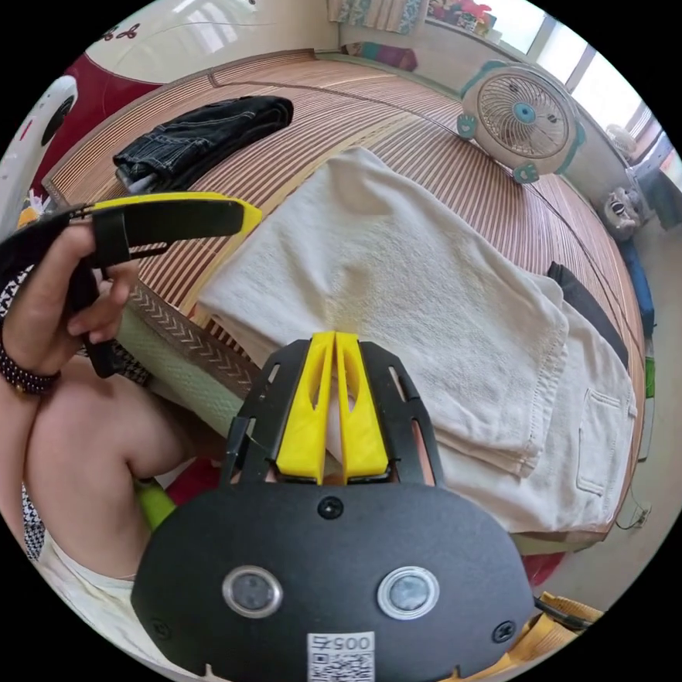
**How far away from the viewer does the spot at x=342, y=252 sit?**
Around 18.6 cm.

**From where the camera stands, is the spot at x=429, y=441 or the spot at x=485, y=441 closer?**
Looks like the spot at x=429, y=441.

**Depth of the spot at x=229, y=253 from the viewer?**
Close to 20.6 cm.

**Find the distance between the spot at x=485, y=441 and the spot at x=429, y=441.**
They're about 13.7 cm apart.

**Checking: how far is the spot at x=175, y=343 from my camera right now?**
The depth is 18.8 cm.

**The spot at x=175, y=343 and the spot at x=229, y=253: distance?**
The distance is about 11.3 cm.

